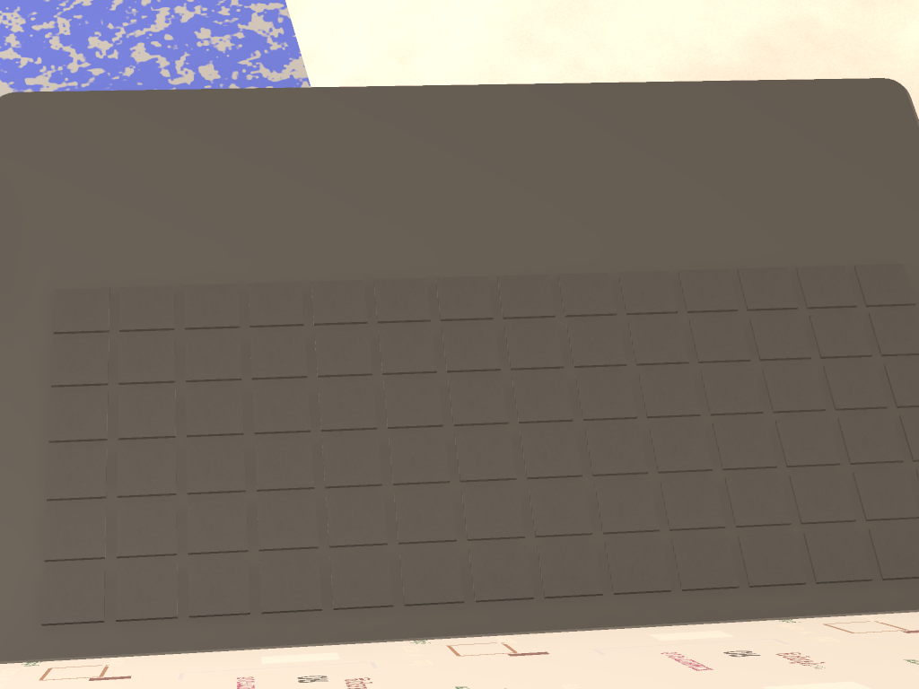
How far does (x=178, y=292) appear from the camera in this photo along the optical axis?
52.5 cm

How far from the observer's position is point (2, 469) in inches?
19.04

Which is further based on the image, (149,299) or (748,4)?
(748,4)

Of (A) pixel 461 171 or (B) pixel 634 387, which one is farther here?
(A) pixel 461 171

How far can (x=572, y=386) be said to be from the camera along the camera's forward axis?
0.516m

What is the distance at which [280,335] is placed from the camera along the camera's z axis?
20.37 inches

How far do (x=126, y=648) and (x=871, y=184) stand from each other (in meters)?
0.285

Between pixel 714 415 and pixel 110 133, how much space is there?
8.34 inches

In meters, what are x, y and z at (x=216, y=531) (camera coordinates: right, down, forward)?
(-0.066, 0.051, 0.476)

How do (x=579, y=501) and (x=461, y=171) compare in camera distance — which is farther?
(x=461, y=171)

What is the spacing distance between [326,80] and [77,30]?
0.088 meters

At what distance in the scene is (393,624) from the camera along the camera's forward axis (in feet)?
1.526

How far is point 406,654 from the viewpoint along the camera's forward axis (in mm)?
425

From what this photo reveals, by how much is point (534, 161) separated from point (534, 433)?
0.107 meters

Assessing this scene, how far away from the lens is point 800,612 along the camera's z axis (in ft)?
1.566

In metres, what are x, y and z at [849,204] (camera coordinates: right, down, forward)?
(0.127, -0.046, 0.569)

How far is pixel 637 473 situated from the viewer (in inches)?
19.66

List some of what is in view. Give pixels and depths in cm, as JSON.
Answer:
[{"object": "laptop", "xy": [460, 387], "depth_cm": 51.2}]
